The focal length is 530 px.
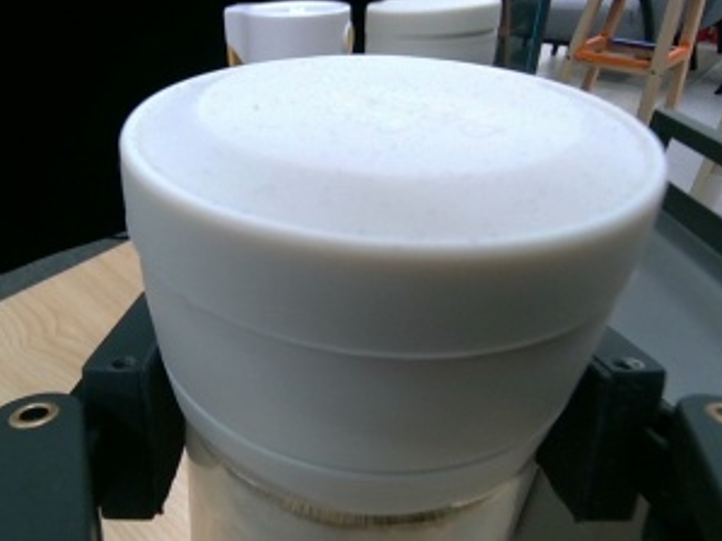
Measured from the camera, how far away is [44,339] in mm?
444

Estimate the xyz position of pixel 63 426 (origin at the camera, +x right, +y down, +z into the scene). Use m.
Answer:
(-0.036, 0.019, 0.060)

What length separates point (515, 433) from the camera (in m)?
0.066

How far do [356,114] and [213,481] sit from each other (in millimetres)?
54

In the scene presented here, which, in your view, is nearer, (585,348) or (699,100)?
(585,348)

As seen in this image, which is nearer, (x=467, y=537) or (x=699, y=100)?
(x=467, y=537)

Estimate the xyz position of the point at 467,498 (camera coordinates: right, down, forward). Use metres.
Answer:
(0.014, 0.030, 0.070)

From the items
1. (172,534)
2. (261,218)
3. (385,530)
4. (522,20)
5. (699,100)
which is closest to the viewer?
(261,218)

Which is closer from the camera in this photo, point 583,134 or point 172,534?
point 583,134

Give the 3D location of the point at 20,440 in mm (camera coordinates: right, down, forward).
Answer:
(-40, 20, 58)

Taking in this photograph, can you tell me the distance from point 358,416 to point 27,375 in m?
0.450

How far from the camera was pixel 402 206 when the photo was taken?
51 mm

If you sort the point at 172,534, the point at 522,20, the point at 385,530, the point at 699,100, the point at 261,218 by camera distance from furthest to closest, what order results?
1. the point at 699,100
2. the point at 522,20
3. the point at 172,534
4. the point at 385,530
5. the point at 261,218

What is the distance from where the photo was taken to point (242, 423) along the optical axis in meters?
0.061

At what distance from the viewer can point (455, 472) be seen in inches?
2.55

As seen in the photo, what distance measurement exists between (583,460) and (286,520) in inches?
1.71

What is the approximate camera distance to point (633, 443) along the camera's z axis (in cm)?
7.7

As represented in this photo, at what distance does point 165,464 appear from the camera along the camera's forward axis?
0.248 feet

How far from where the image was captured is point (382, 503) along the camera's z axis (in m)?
0.065

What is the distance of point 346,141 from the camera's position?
62mm

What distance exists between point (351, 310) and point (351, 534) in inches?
1.40

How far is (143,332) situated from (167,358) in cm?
1.4
